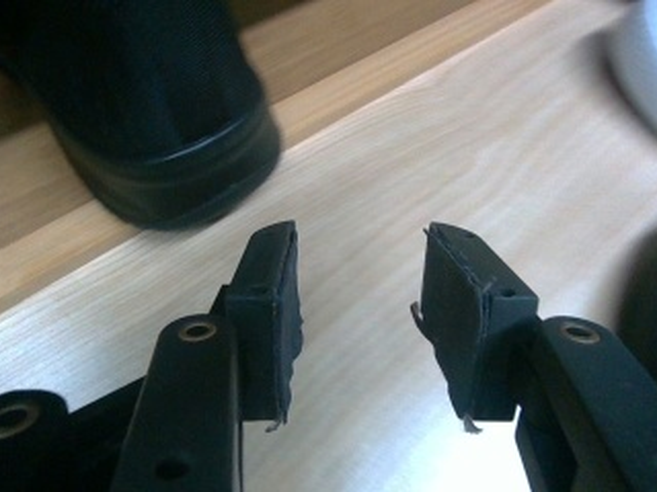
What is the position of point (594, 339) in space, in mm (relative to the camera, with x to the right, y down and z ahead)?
(42, 15, 71)

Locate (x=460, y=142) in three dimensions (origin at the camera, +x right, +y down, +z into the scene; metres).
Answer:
(0.070, -0.055, 0.237)

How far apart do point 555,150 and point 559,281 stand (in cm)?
7.7

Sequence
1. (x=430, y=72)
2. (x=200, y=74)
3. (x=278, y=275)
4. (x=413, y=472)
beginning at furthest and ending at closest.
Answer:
(x=430, y=72), (x=413, y=472), (x=200, y=74), (x=278, y=275)

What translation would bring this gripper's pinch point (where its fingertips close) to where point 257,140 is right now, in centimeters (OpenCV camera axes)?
(-3.5, -4.9, 6.0)

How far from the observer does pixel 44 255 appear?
0.181 meters

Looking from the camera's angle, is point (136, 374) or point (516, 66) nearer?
point (136, 374)

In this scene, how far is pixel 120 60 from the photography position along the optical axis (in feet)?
0.428

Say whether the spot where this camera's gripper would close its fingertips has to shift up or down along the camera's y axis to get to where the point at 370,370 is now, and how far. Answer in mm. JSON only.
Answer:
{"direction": "down", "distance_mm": 43}

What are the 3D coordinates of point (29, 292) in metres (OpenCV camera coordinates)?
(-0.123, 0.019, 0.180)

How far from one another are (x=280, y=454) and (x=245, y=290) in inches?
4.41

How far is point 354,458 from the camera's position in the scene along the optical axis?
0.550 feet

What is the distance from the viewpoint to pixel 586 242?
0.217m

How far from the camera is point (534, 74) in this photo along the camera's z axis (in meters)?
0.263

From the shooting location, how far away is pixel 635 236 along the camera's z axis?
22.1 centimetres

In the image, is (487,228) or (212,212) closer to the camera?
(212,212)

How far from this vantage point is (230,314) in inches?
3.03

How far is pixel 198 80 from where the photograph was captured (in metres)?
0.143

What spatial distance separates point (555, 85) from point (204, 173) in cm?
21.5

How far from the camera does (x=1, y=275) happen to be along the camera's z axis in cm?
17.6

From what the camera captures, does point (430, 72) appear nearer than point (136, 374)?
No

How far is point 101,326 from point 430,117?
190 millimetres

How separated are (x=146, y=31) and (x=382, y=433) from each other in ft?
0.524

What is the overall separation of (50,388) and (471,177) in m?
0.209

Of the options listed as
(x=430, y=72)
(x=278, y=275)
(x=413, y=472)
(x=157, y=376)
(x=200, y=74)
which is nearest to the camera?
(x=157, y=376)

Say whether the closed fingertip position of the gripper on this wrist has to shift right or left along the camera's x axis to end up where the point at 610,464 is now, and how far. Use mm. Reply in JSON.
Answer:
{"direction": "right", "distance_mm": 24}

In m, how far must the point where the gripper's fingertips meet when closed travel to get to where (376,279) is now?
0.087
